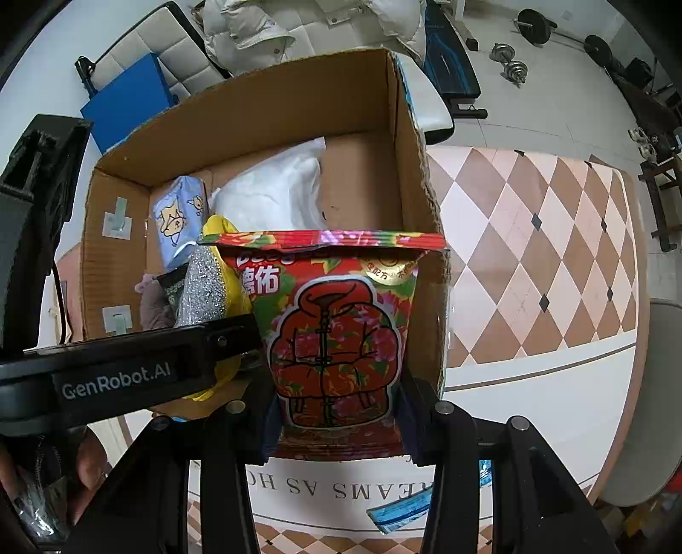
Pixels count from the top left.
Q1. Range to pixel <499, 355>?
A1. Roughly 22.2 centimetres.

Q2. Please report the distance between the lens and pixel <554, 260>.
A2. Roughly 20.8 centimetres.

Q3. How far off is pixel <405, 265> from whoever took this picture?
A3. Roughly 8.0 centimetres.

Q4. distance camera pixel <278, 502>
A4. Roughly 26.6 centimetres.

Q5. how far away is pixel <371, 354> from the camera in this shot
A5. Roughly 8.7 centimetres.

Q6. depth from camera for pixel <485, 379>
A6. Roughly 22.5 centimetres.

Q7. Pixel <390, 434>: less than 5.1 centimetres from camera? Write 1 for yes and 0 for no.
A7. 0

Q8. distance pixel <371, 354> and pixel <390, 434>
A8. Roughly 4.2 centimetres.

